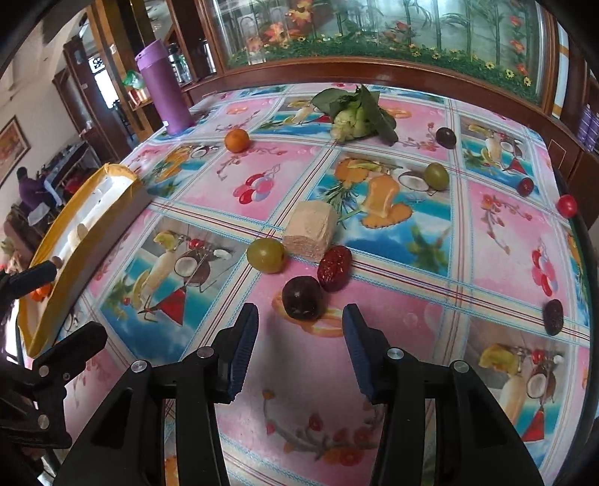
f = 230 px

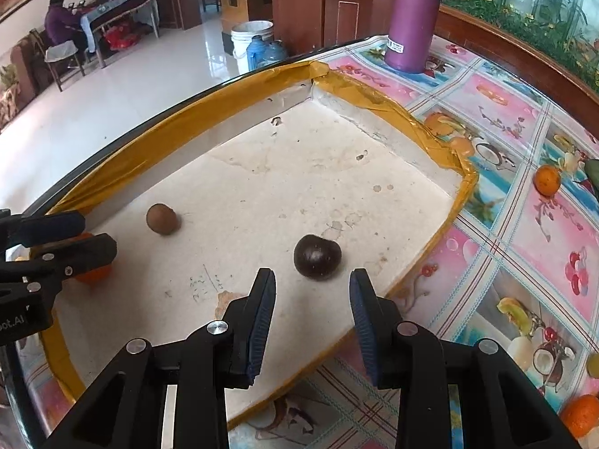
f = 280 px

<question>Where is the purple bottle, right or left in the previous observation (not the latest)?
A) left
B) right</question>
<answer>A</answer>
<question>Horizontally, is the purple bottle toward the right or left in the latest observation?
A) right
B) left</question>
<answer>A</answer>
